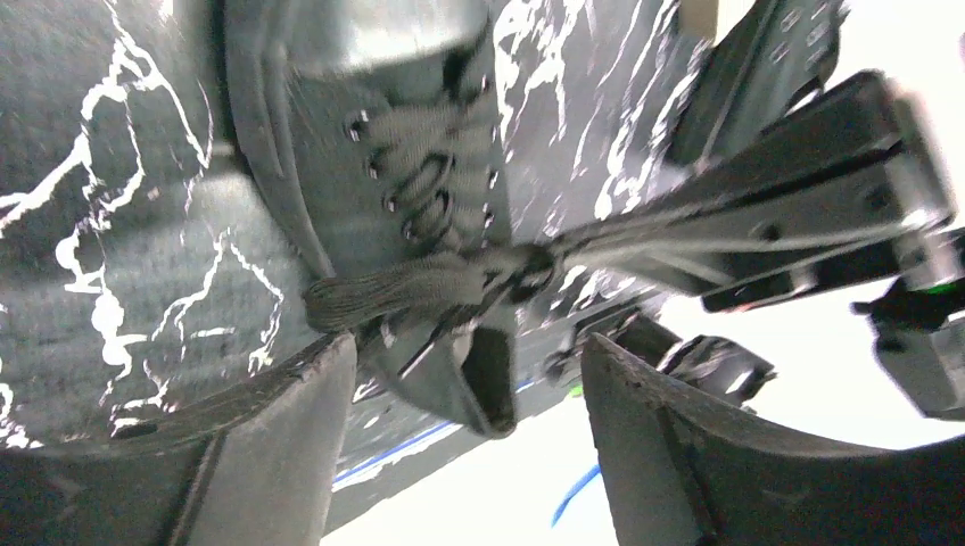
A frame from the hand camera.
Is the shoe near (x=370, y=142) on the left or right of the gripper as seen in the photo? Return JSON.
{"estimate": "left"}
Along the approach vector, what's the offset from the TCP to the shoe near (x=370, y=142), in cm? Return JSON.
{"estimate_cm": 4.8}
